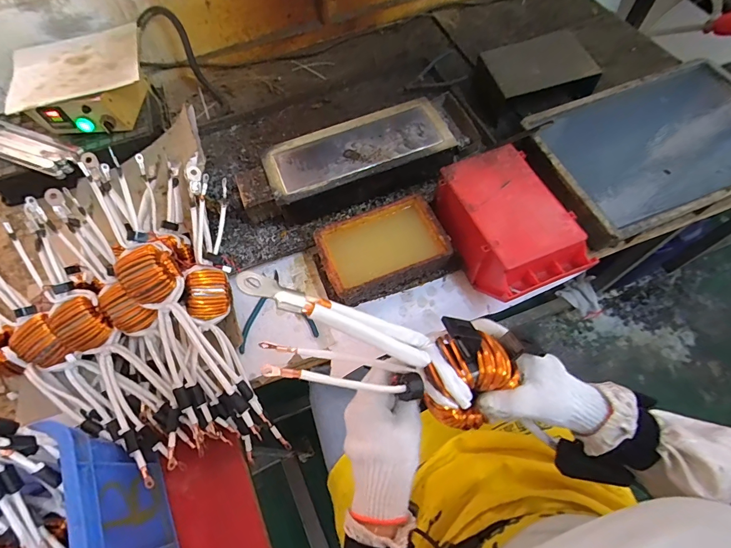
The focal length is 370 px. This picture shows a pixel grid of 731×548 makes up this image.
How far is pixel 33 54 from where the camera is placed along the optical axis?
806mm

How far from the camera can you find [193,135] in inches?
28.08

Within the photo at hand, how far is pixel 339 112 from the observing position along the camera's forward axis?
2.821 feet

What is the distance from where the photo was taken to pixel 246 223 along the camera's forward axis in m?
0.72

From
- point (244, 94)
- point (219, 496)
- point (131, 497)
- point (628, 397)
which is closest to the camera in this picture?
point (628, 397)

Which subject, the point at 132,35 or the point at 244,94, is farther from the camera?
the point at 244,94

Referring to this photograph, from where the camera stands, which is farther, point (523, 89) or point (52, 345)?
point (523, 89)

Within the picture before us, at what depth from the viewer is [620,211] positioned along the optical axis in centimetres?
78.4

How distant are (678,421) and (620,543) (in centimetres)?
19.5

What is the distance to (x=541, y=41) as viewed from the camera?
2.422 feet

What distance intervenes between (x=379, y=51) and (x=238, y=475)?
1.01m

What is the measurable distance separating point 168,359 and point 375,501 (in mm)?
394

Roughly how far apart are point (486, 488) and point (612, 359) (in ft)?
4.25

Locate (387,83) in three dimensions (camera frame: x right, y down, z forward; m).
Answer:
(0.055, -0.478, 0.926)

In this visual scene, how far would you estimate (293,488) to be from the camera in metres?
1.01

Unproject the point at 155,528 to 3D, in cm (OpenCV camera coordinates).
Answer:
(-31.3, 38.1, 55.1)

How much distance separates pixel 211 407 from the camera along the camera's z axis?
600 millimetres

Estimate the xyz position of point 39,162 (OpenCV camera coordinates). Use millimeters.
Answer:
(-661, -227, 749)

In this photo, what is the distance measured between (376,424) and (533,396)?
0.455 ft

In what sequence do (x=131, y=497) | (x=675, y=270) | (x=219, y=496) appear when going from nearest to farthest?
1. (x=131, y=497)
2. (x=219, y=496)
3. (x=675, y=270)

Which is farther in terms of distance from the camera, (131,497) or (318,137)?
(318,137)

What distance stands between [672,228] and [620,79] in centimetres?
53.0

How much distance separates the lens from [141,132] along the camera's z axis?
814 mm
